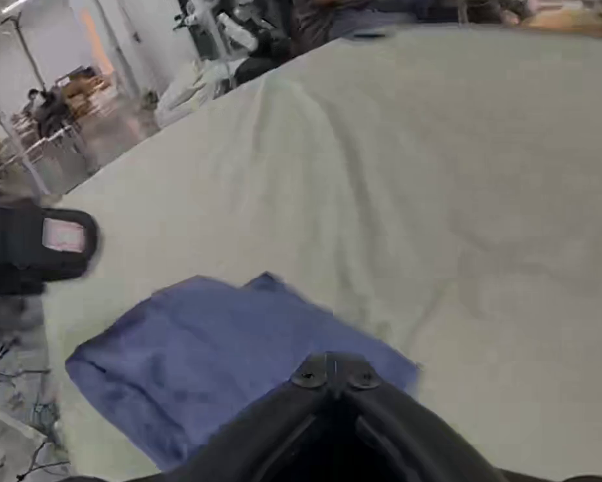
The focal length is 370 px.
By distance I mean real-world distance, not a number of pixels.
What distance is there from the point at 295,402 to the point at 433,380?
16.1 centimetres

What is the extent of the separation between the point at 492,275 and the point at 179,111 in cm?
341.3

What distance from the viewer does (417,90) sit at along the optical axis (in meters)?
0.549

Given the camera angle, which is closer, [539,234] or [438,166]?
[539,234]

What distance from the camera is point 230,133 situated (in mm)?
660

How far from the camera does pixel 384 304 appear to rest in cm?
27.1

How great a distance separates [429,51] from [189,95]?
2.891 m

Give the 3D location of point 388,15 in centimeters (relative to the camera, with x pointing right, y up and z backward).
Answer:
(31.4, 82.8, -116.3)

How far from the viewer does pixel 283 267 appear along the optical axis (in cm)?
34.4

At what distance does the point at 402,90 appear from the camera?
1.868 feet

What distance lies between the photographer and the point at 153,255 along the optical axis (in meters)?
0.439

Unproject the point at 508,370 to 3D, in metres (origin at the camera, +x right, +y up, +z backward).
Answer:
(0.124, -0.083, -0.196)

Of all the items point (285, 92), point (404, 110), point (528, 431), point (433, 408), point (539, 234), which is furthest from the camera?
point (285, 92)

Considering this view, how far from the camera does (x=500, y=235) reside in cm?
27.4

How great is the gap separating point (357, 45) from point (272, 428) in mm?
1052

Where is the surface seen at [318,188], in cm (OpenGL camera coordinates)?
(2.0, 6.0, -41.7)

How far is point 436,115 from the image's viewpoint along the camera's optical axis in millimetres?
462

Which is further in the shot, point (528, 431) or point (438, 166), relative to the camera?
point (438, 166)

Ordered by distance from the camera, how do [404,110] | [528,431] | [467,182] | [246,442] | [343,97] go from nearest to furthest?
[246,442]
[528,431]
[467,182]
[404,110]
[343,97]

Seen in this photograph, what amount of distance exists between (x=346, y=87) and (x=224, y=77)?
8.490 feet

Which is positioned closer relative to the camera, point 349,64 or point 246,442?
point 246,442

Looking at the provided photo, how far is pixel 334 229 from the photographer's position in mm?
355

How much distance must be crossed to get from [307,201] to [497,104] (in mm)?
300
